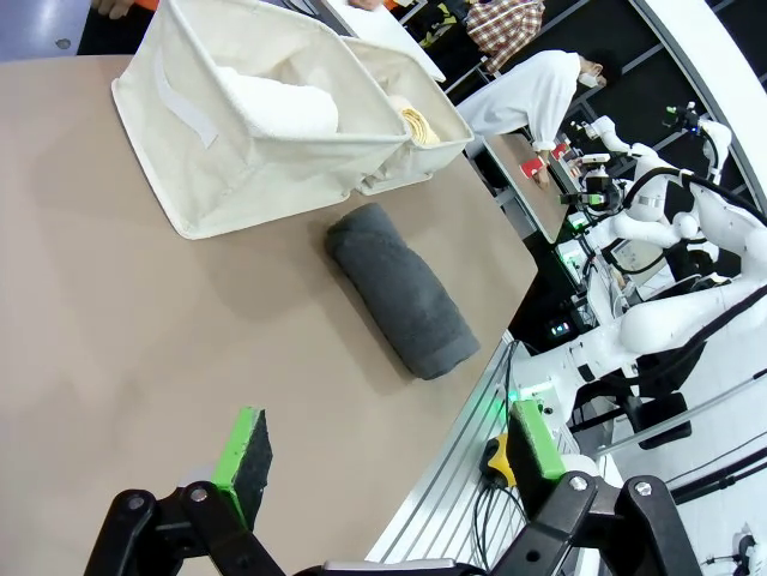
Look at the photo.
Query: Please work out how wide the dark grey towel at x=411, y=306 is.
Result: Something like 8.2 centimeters.
